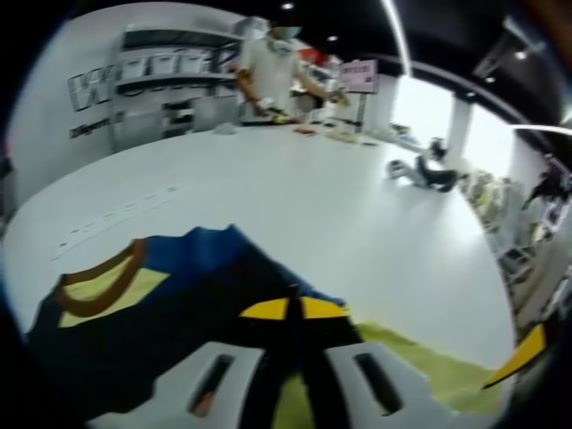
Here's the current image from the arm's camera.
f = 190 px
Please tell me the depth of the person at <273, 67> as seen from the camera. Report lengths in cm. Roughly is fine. Around 95 centimetres
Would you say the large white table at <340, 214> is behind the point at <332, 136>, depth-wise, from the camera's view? No
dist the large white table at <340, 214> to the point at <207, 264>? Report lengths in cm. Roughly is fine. Around 19 centimetres
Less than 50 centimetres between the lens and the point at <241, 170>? Yes
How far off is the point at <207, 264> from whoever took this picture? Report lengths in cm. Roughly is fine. Around 15 centimetres
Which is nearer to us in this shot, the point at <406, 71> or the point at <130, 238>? The point at <130, 238>
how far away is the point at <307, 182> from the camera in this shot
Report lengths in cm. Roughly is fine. Around 36 centimetres
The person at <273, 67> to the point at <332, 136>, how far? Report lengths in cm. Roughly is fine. Around 62 centimetres
